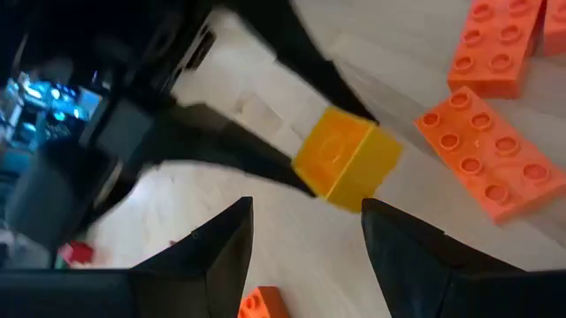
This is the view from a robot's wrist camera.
If the orange block located at [508, 175] were in the middle of the frame, which direction, right or left, would the camera turn to put the orange brick located at [262, 305] there instead?
=> left
If a box is put right beside the small yellow block located at [345, 162] on its left-hand side in the picture, is it horizontally closer to the orange block located at [508, 175] than the small yellow block located at [345, 162] is?
=> no
If a point cloud filter discards everything nearer than a cutoff distance, which of the small yellow block located at [345, 162] or the orange brick located at [262, 305] could survive while the other is cut?
=> the orange brick
